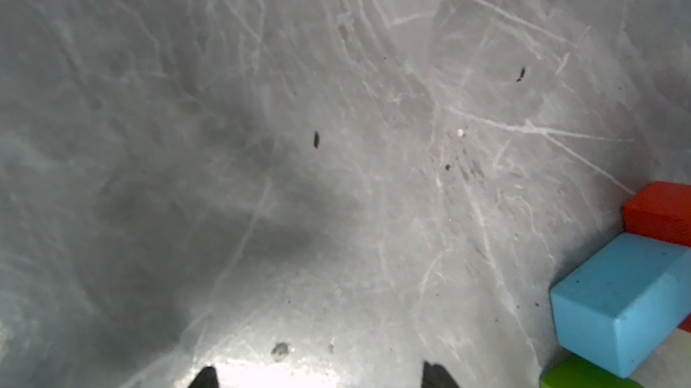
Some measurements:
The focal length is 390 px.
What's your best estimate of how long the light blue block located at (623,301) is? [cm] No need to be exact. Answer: 6 centimetres
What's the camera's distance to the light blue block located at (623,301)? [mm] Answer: 154 millimetres
